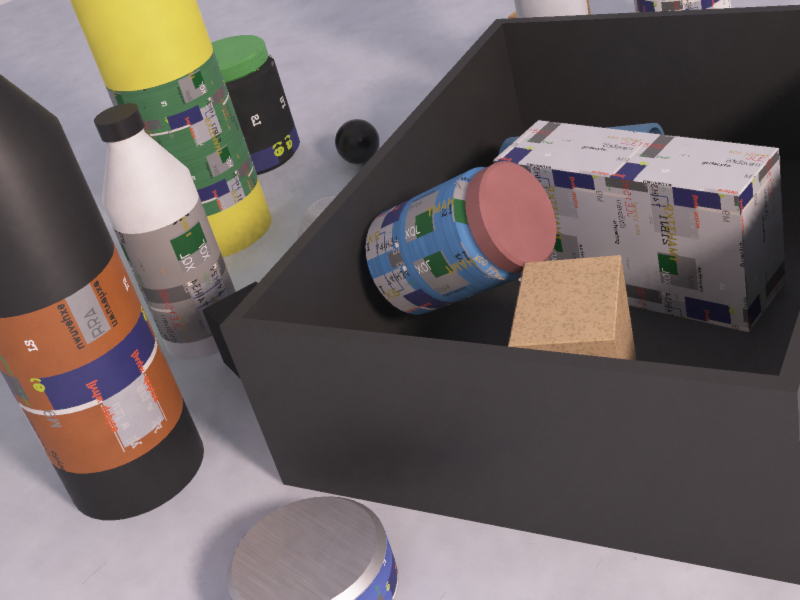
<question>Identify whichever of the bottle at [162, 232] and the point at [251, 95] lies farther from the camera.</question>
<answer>The point at [251, 95]</answer>
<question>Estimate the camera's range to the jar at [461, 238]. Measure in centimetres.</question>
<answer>~63.8 cm</answer>
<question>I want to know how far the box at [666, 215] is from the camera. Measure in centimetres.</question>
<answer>~66.5 cm</answer>
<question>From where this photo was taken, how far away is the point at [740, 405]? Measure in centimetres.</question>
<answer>~47.6 cm</answer>
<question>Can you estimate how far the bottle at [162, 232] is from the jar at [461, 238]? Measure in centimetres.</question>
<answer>~22.1 cm</answer>
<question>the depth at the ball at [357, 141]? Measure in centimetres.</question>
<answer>~97.0 cm</answer>
